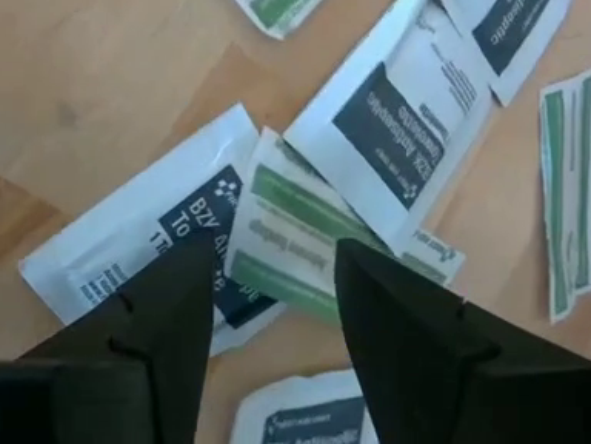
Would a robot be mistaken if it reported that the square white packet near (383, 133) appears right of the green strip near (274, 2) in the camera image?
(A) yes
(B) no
(B)
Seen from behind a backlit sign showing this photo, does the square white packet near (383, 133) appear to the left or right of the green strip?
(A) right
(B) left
(B)
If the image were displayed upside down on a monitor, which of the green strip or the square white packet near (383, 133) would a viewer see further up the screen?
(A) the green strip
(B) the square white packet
(B)
